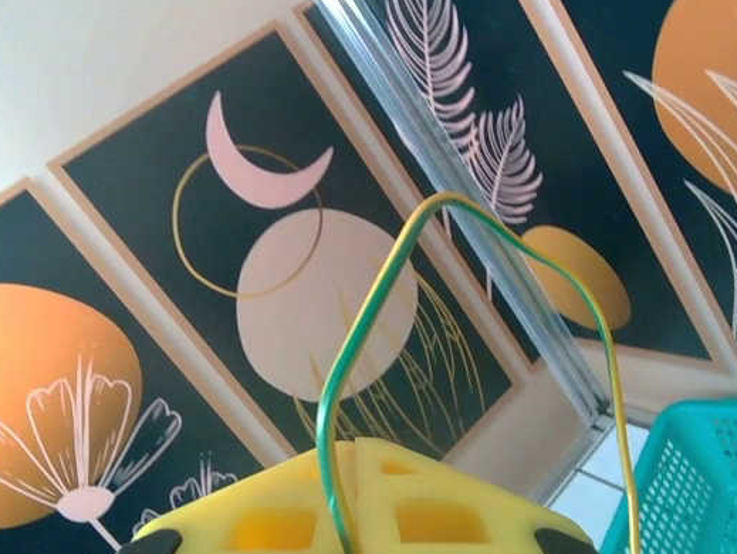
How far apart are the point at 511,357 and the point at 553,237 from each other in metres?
0.214

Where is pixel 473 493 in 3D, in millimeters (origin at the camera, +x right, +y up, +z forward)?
(13, -28, 72)

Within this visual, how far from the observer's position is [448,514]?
7.2cm

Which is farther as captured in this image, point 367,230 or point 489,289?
point 489,289

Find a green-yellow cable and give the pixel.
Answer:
(369,307)

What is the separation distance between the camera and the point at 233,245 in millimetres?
680

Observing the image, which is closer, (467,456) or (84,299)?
(84,299)

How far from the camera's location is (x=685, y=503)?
0.628 meters

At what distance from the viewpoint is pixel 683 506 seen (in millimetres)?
627

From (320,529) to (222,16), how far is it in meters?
0.708

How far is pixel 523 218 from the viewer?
762mm

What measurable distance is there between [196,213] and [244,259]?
80mm

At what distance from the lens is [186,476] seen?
26.22 inches

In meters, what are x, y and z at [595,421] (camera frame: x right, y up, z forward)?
(0.359, -0.228, 0.907)

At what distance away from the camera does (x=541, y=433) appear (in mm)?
893

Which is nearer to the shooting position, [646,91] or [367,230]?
[646,91]

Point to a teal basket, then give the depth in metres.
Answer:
(712, 499), 0.647 metres

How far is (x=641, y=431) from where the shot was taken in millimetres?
803
